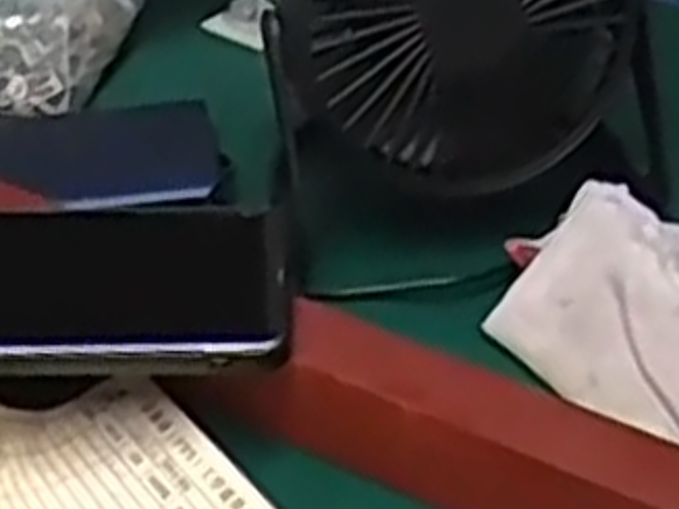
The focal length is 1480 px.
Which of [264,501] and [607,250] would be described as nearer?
[264,501]

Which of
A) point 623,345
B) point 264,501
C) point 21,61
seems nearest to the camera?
point 264,501

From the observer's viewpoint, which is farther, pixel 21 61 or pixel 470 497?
pixel 21 61

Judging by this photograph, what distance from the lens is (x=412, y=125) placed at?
52.8 centimetres

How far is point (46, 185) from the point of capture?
23.49 inches

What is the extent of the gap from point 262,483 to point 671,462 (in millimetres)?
118

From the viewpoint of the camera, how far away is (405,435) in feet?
1.422

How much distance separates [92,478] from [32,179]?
7.11 inches

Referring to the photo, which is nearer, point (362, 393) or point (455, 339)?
point (362, 393)

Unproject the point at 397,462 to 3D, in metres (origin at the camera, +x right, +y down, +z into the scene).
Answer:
(0.017, 0.062, 0.440)

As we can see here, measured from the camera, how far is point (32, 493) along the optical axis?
45.0cm

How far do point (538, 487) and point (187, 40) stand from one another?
1.105 feet

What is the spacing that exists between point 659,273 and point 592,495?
0.384ft

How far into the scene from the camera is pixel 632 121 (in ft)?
1.817

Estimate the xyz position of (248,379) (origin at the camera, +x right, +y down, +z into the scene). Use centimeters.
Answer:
(-2.8, 3.8, 45.6)

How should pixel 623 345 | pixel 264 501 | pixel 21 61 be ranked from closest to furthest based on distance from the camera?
1. pixel 264 501
2. pixel 623 345
3. pixel 21 61

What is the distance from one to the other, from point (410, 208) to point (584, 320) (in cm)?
8.2

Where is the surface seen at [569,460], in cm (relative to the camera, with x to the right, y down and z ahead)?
(6.4, 5.7, 40.7)

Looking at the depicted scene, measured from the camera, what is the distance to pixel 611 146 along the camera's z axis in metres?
0.575

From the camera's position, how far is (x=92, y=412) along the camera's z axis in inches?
18.80

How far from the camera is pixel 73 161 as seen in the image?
1.953ft

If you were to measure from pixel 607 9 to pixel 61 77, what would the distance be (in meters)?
0.223

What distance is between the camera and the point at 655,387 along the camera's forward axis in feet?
1.574
